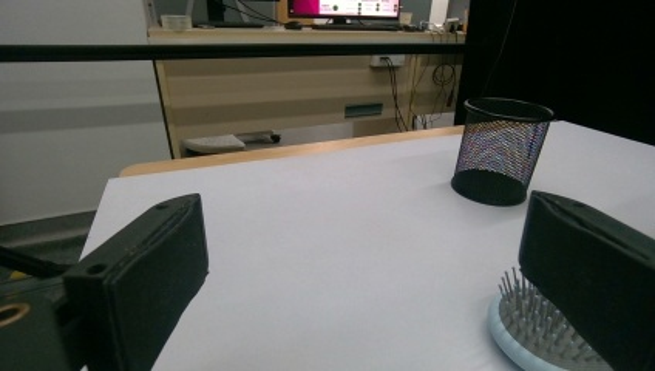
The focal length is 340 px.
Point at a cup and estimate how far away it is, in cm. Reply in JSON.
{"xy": [509, 122], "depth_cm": 32.0}
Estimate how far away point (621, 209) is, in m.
0.361
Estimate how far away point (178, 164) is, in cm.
49.5
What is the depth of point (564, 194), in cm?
39.0
